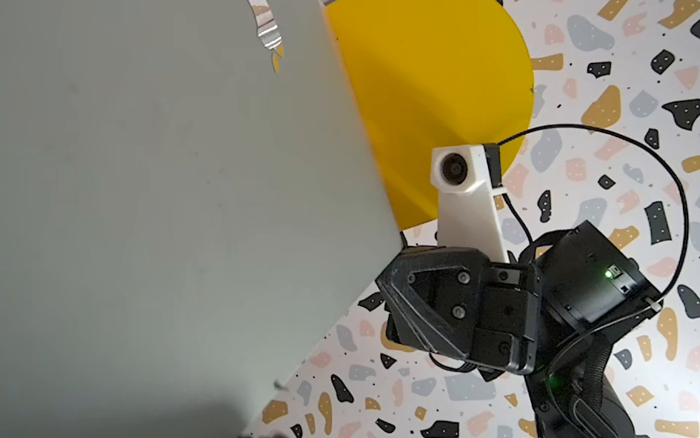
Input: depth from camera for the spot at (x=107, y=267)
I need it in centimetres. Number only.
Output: 6.9
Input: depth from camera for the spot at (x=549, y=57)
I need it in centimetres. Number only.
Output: 73.1
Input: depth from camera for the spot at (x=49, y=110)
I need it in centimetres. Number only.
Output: 6.3
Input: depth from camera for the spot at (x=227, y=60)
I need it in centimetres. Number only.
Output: 12.4
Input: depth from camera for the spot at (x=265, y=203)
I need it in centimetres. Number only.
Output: 12.4
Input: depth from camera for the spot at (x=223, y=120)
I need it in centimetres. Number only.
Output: 11.3
